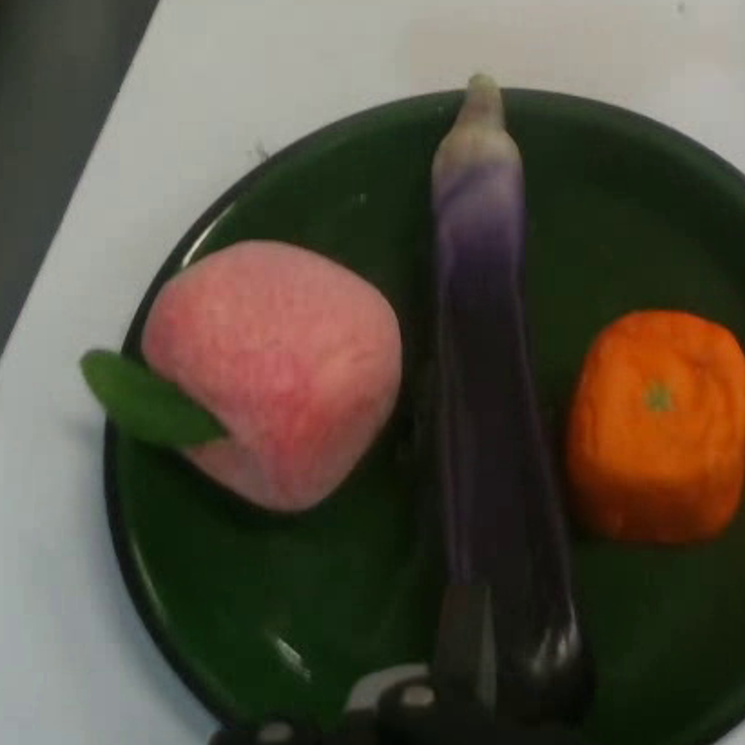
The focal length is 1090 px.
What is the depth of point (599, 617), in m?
0.33
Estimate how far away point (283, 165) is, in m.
0.34
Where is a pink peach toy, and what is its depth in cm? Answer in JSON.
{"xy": [270, 372], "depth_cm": 29.3}
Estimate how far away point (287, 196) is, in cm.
34.9
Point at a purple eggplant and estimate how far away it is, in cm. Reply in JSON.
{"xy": [490, 428], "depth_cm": 32.0}
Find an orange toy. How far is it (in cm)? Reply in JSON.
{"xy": [660, 425], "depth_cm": 30.3}
